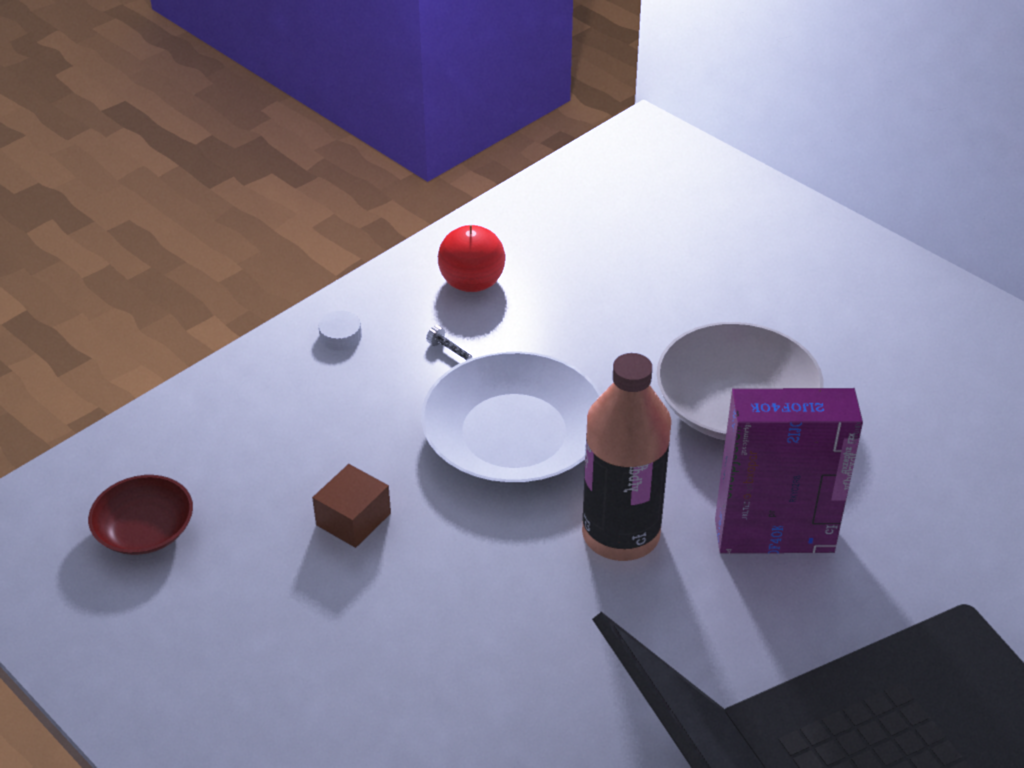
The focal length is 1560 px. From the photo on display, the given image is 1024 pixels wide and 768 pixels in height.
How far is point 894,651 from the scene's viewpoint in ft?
3.951

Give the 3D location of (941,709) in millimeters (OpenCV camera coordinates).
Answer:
(321, 243, 1166)

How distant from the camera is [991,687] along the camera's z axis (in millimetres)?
1180

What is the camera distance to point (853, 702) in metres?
1.170

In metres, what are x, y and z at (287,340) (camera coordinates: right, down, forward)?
(-0.214, -0.041, 1.483)

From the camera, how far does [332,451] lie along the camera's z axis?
137.7 cm

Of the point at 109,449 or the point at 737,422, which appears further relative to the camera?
the point at 109,449

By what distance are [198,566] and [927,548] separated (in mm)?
604

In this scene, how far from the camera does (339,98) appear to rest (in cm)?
279.8

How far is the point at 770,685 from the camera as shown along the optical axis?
119.6 cm

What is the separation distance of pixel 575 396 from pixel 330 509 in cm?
25.8

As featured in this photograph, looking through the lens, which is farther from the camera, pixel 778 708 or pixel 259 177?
pixel 259 177

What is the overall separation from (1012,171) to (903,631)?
48.6 centimetres

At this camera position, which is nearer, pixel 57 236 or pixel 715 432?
pixel 715 432

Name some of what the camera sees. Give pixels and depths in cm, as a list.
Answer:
- bolt (440, 338): 146.6 cm
- box (786, 469): 122.1 cm

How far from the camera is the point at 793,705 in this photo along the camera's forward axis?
1169mm

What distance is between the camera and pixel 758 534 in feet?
4.179

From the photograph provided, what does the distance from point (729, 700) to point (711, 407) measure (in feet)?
1.031
